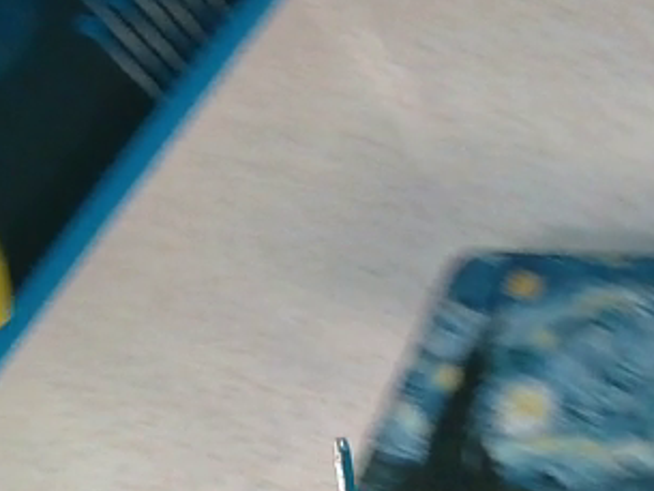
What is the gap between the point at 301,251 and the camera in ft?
1.821

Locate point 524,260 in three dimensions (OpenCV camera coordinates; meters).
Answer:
(0.079, 0.006, 0.334)

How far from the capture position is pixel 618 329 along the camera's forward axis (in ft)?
0.944

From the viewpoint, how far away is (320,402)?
0.460 metres

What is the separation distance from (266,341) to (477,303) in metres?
0.211

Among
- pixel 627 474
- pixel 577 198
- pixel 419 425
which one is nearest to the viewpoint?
pixel 627 474

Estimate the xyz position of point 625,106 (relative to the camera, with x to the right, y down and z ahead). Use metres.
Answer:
(0.164, -0.076, 0.464)

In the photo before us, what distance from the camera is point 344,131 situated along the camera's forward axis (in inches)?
24.18

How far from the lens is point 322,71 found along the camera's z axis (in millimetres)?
684

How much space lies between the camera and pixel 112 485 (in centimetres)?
52.1

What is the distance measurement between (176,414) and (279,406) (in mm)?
86

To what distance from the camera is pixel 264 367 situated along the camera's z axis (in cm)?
50.5

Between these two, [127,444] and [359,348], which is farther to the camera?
[127,444]

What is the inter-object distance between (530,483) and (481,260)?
0.348 feet

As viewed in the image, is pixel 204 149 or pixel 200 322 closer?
pixel 200 322

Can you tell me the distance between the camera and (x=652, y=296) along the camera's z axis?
288mm

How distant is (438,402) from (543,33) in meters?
0.318

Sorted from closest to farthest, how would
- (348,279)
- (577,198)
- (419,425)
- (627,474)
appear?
(627,474), (419,425), (577,198), (348,279)

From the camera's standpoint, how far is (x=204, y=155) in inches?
28.14

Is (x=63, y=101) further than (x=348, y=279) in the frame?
Yes

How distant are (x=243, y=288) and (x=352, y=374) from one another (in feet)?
0.448

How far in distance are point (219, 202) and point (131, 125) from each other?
0.221 meters

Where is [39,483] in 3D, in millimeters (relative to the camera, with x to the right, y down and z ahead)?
(-196, 163, 567)
